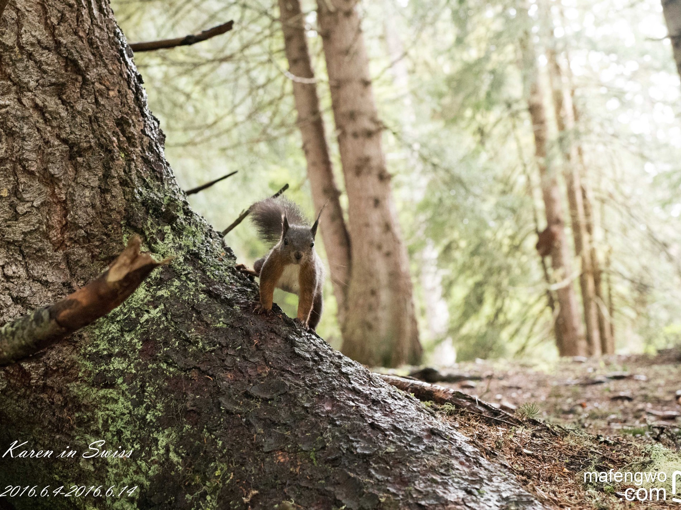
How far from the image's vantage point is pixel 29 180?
2.03 meters

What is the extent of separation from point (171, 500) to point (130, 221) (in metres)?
0.99

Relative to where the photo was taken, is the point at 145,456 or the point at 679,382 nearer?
the point at 145,456

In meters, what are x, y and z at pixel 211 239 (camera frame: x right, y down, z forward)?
(-0.55, -0.07, 2.41)

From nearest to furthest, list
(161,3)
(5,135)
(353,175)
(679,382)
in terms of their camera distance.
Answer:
(5,135) < (679,382) < (353,175) < (161,3)

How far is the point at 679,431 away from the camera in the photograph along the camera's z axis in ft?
8.84

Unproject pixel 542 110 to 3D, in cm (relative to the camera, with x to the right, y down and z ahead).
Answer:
(298, -214, 834)

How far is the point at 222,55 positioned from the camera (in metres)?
7.87

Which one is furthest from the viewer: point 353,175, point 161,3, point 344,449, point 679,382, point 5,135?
point 161,3

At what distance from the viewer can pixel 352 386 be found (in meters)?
1.92

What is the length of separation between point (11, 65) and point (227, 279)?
1.09 m

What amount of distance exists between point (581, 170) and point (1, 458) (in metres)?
8.56

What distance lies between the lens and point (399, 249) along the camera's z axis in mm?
6470

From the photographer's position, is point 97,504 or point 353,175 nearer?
point 97,504

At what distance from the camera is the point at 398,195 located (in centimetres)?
1546

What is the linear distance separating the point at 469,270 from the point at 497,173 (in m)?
1.63

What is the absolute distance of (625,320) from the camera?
371 inches

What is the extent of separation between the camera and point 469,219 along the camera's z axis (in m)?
7.44

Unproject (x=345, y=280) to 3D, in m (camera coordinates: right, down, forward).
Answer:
(0.06, 0.31, 6.89)

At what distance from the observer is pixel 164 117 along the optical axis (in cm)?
773

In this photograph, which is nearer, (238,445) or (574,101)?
(238,445)

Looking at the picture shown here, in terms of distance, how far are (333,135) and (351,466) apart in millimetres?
6453

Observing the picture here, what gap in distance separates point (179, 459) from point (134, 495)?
0.18 m
